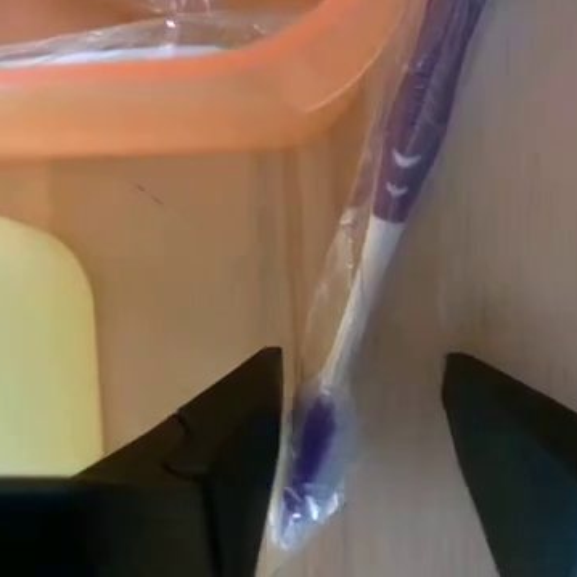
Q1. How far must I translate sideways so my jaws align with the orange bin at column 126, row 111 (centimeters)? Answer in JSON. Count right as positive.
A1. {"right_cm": -4.7}

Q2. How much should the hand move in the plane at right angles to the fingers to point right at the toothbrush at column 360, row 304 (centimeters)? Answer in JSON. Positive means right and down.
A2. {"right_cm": -0.3, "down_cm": -1.9}

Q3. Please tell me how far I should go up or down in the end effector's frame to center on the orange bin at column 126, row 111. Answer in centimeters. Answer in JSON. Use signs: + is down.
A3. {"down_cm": -5.4}

